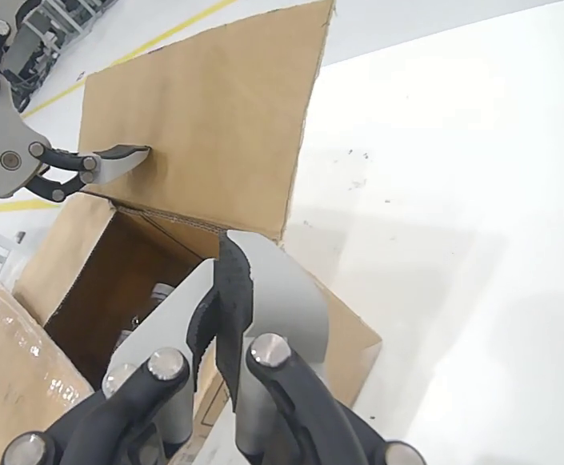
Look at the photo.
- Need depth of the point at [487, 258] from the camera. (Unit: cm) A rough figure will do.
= 30
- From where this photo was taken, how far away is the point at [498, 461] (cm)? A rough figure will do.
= 24
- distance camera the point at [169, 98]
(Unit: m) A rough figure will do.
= 0.26
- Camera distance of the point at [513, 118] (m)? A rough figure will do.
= 0.35
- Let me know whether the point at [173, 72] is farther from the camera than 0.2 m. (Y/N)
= Y
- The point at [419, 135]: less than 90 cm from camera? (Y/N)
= Y
